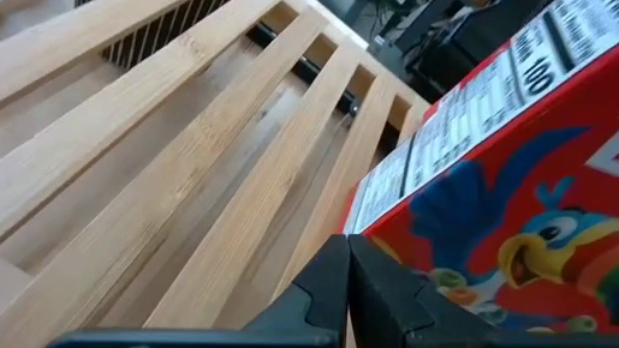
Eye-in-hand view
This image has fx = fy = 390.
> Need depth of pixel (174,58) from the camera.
0.153 m
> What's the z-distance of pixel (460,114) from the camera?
0.109 m
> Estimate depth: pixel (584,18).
0.081 m
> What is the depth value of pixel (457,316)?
0.061 m
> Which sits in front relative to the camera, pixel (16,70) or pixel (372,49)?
pixel (16,70)
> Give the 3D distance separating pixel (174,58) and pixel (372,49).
0.476 m
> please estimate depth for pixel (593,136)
0.076 m
